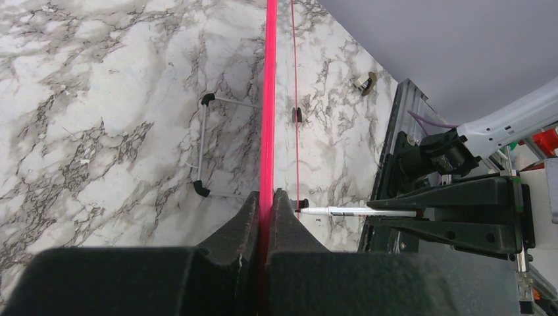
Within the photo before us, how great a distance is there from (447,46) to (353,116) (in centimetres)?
33.5

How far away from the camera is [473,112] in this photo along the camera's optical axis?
80.6cm

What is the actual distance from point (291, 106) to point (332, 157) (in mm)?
122

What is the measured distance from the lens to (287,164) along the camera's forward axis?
46.8cm

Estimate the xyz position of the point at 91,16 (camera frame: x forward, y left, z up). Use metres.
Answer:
(0.378, 0.256, 0.195)

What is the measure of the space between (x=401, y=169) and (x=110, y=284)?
656 mm

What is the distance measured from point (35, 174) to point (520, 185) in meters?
0.45

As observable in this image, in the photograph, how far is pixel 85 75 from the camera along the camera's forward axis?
1.139 feet

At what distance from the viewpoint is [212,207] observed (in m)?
0.38

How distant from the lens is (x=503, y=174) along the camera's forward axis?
234mm

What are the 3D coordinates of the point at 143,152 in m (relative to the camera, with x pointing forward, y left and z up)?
(0.353, 0.172, 0.011)

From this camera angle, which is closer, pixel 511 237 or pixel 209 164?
pixel 511 237

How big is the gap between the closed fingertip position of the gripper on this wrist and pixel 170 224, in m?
0.24

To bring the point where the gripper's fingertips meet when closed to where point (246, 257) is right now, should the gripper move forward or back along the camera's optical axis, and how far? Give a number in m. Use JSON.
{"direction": "back", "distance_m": 0.081}

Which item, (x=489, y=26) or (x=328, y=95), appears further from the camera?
(x=489, y=26)

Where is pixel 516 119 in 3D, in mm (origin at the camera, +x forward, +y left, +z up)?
(453, -378, 67)

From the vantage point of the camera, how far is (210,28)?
48.5 centimetres

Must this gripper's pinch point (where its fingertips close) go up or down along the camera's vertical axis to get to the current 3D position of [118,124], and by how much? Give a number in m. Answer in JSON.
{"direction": "up", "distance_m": 0.064}

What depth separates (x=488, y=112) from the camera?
31.01 inches

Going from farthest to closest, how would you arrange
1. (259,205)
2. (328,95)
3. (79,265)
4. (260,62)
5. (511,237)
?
(328,95), (260,62), (511,237), (259,205), (79,265)

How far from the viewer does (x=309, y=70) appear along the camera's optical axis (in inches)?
23.27

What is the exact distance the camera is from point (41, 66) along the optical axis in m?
0.32

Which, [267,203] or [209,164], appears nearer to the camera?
[267,203]

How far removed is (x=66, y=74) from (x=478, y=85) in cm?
88.6

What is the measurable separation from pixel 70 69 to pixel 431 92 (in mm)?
835

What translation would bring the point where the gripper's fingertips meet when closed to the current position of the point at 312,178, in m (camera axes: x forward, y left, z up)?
(0.339, -0.059, -0.010)

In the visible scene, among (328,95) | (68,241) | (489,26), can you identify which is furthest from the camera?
(489,26)
